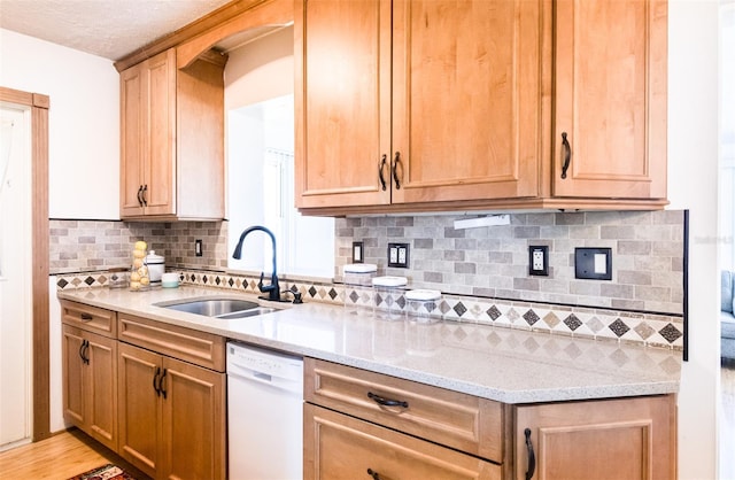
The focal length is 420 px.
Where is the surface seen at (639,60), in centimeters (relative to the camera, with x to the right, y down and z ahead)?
(82, -55, 128)

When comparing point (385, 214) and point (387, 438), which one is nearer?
point (387, 438)

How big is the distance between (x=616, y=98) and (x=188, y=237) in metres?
2.67

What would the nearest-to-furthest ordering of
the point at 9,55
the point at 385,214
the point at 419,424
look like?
the point at 419,424 < the point at 385,214 < the point at 9,55

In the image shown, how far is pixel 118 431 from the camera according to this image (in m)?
2.19

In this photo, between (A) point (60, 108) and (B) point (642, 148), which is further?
(A) point (60, 108)

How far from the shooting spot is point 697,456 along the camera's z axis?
4.25 feet

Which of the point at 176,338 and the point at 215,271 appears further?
the point at 215,271

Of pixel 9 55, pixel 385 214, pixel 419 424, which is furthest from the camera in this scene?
pixel 9 55

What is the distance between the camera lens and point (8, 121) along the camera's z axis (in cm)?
253

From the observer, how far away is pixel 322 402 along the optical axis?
1.37 meters

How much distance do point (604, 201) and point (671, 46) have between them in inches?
21.6

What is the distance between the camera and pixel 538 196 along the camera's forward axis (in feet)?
4.18

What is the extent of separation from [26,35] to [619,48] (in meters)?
3.13

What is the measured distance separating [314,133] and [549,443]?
141 centimetres

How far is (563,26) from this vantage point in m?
1.25

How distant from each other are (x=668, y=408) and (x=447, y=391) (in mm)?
566

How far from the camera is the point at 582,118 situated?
1.26 meters

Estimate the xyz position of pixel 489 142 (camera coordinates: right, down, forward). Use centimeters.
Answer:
(39, -31, 135)

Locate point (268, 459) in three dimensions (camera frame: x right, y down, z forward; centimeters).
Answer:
(-36, 80, 154)

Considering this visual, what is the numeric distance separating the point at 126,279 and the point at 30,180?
836mm

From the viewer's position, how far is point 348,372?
4.25ft

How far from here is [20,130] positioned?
2549mm
